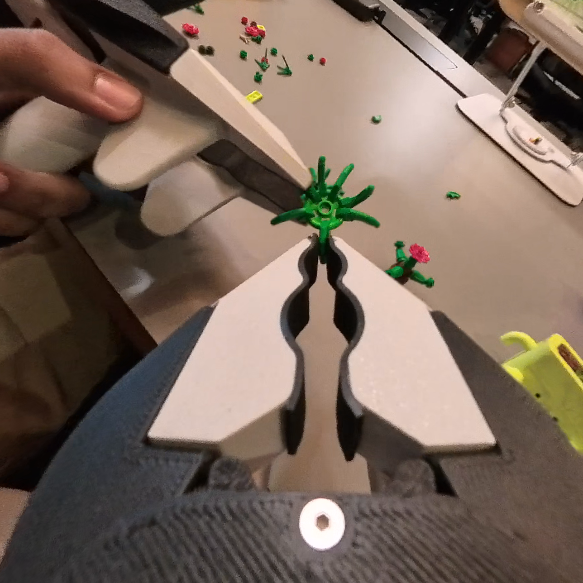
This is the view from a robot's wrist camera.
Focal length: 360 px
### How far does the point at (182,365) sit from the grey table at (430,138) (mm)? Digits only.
430

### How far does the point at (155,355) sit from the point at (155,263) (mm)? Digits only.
130

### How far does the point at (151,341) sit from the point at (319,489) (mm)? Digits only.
105

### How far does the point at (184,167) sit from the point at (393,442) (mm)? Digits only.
161

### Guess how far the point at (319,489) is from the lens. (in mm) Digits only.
171

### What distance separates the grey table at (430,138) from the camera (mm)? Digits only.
412

